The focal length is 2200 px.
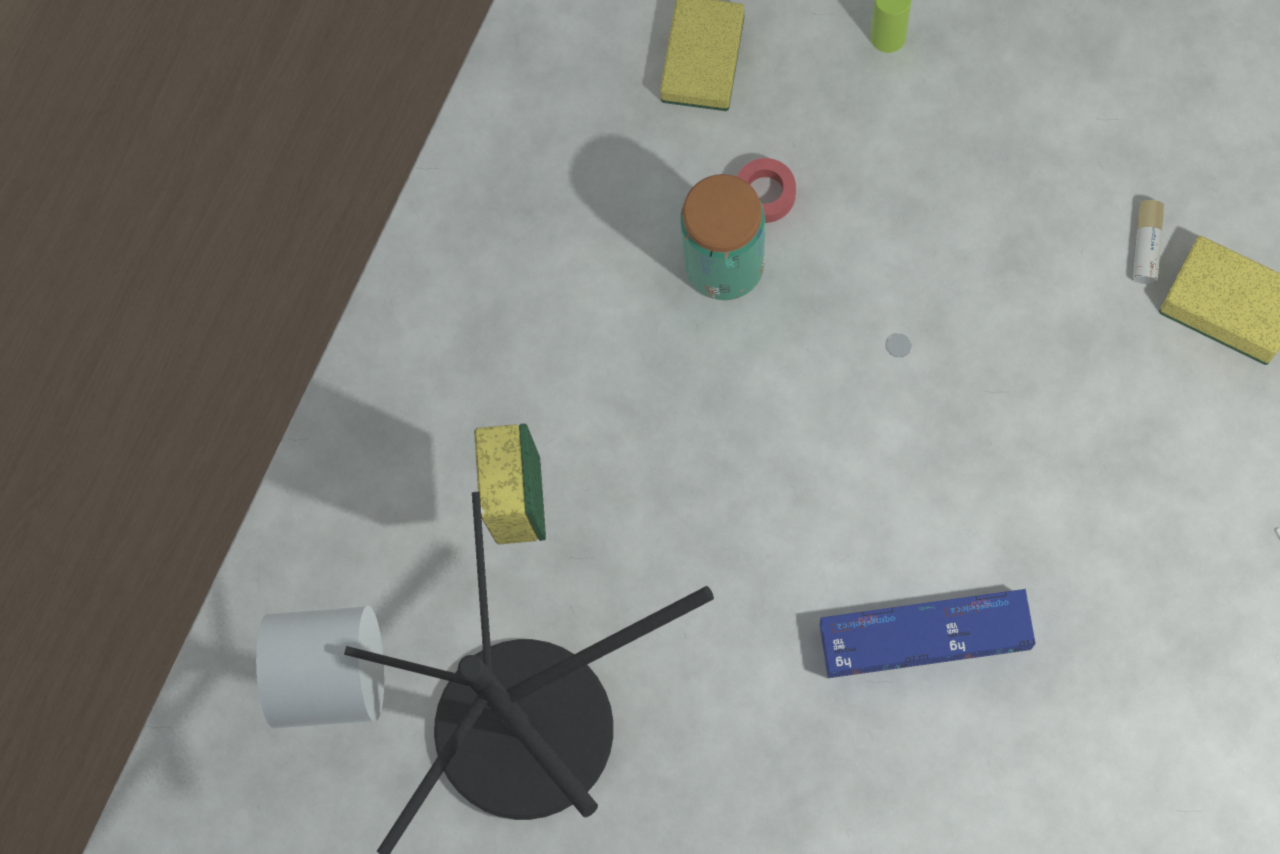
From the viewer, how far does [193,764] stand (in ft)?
6.039

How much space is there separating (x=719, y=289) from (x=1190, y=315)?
39.8 centimetres

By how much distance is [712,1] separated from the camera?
1963 mm

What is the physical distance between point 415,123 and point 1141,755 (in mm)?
1327

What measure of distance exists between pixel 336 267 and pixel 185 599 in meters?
0.441

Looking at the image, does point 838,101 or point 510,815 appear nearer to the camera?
point 510,815

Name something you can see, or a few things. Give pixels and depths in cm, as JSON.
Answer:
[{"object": "jar", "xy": [723, 237], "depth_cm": 178.8}, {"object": "mug", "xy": [319, 667], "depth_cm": 158.6}]

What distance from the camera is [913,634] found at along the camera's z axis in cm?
180.1

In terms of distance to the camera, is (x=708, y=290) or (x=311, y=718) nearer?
(x=311, y=718)

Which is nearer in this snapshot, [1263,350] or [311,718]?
[311,718]

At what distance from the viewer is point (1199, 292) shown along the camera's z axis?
1856 millimetres

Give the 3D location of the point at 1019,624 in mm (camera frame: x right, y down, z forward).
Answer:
(310, 161, 1799)

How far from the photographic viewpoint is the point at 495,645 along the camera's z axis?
184.0 cm

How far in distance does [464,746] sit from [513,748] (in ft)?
0.134

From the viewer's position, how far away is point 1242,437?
1.863m

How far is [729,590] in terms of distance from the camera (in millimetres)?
1854

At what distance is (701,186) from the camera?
1.800 m

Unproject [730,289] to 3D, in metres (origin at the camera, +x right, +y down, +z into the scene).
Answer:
(0.077, -0.118, 1.884)
